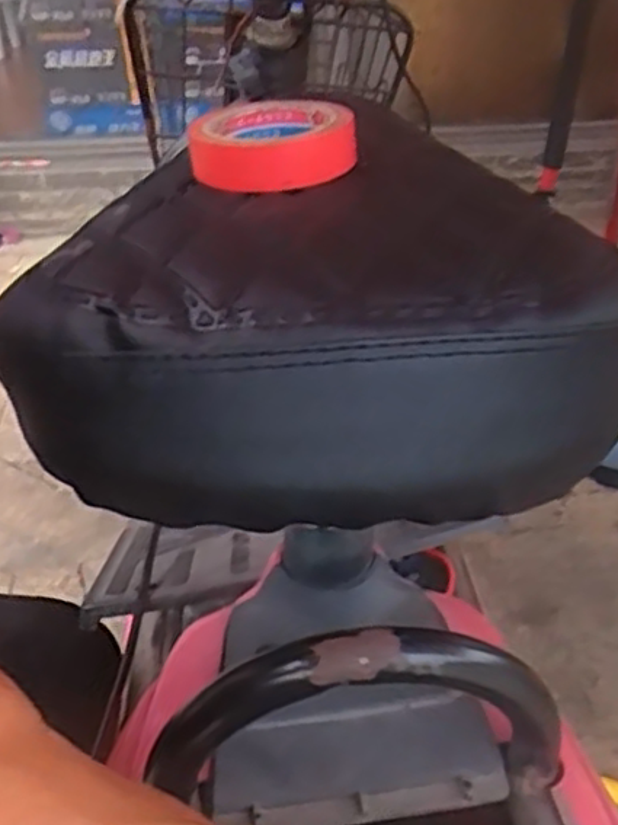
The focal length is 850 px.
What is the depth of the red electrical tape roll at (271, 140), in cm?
29.2
